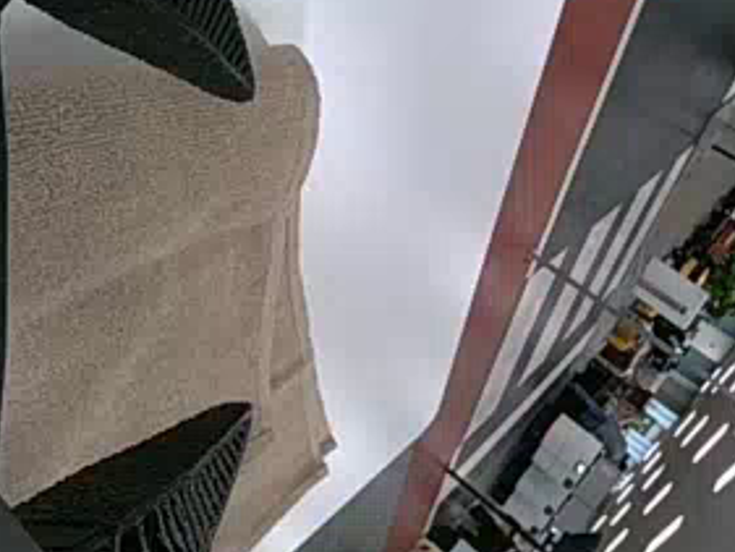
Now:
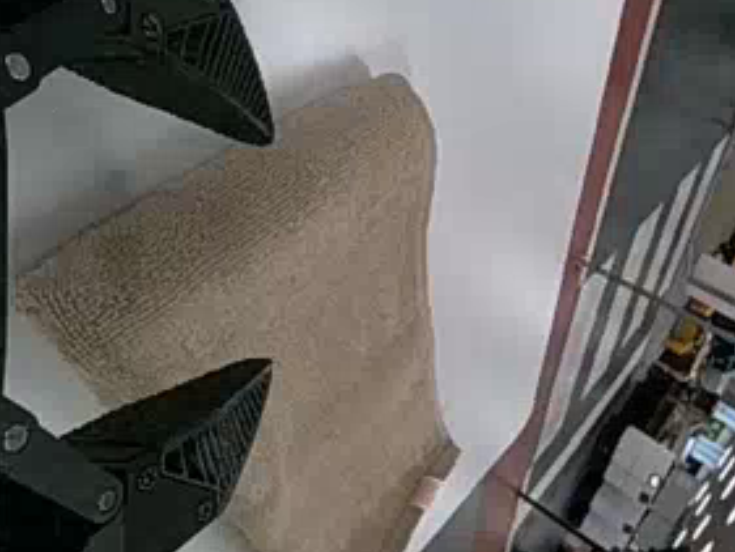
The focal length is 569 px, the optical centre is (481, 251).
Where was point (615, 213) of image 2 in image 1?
[572, 209]
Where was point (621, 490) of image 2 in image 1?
[547, 473]
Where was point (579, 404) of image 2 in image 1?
[515, 388]
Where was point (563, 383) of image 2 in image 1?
[502, 366]
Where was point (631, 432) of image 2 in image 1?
[563, 420]
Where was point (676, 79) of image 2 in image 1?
[646, 89]
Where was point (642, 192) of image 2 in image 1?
[601, 191]
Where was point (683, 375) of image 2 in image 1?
[621, 371]
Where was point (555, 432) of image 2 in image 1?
[489, 413]
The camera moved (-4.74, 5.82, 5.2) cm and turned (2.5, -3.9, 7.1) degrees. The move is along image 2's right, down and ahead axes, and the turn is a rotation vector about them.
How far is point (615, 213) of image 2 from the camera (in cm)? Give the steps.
In image 1: (572, 209)
Lens distortion: small
With the camera's turn undone = (572, 209) rotated by (-2.5, 3.9, -7.1) degrees = (607, 220)
Shift in x = 607 - 615 = -8 px, too small to triangulate
Estimated depth: about 395.3 cm
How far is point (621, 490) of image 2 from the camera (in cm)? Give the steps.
In image 1: (547, 473)
Lens distortion: small
With the camera's turn undone = (547, 473) rotated by (-2.5, 3.9, -7.1) degrees = (618, 492)
Shift in x = 618 - 621 = -3 px, too small to triangulate
Estimated depth: about 864.5 cm
